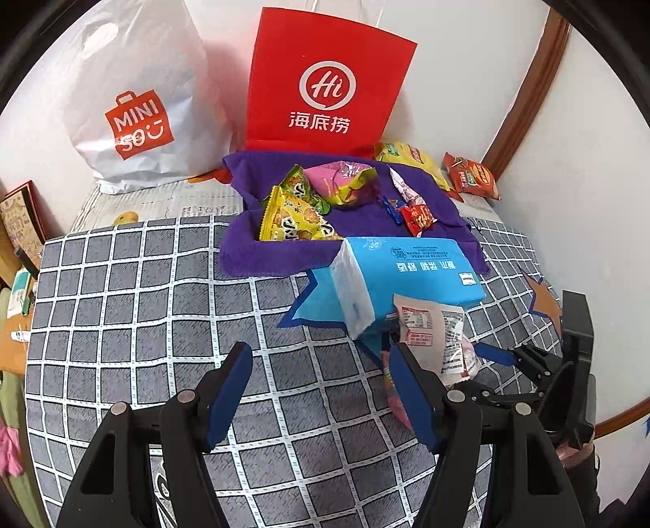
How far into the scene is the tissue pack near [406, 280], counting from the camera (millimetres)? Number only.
216

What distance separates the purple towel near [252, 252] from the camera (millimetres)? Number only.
233

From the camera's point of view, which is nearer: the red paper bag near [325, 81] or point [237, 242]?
point [237, 242]

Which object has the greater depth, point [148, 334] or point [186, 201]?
point [186, 201]

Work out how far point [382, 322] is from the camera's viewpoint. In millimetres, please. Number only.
203

